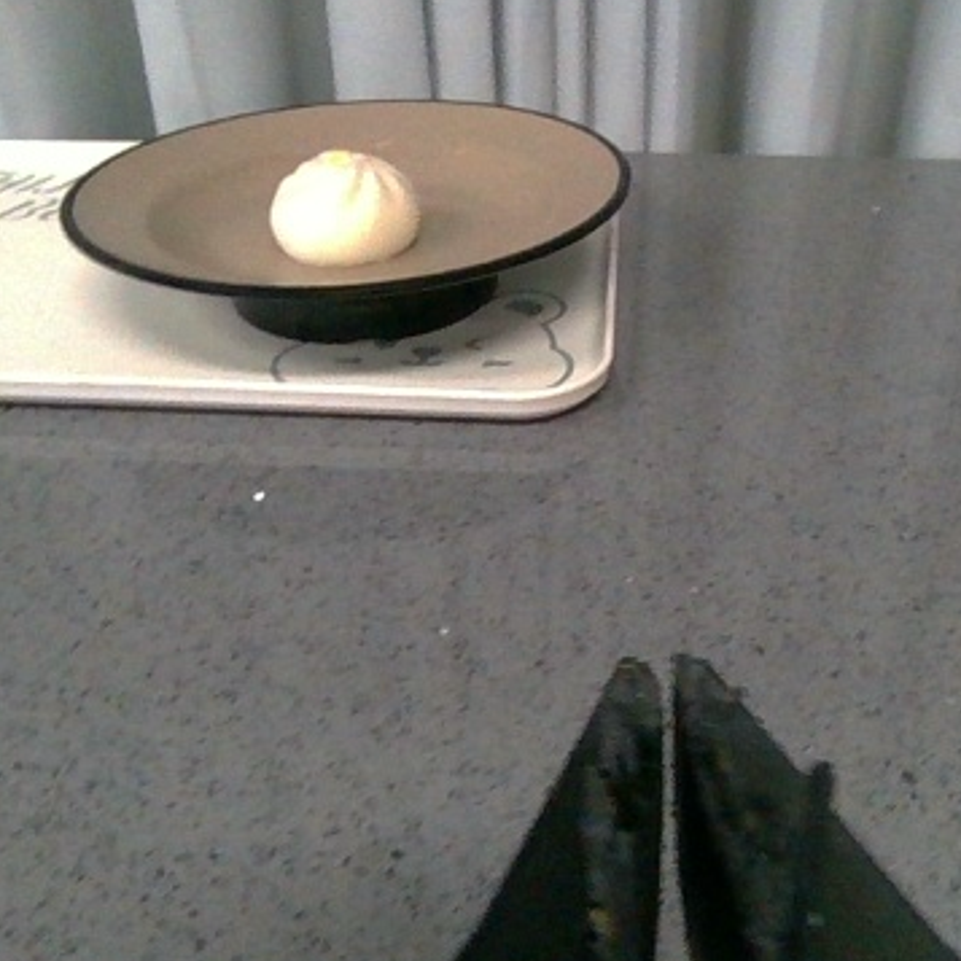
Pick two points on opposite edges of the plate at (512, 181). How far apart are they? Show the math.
Physical size ≈ 20.4 cm
Opposite edges: (69, 235), (617, 208)
Size in the image = √((617 - 69)² + (235 - 208)²) = 549 px
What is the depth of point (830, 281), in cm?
48.3
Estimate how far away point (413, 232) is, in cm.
43.1
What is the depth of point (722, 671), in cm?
27.3
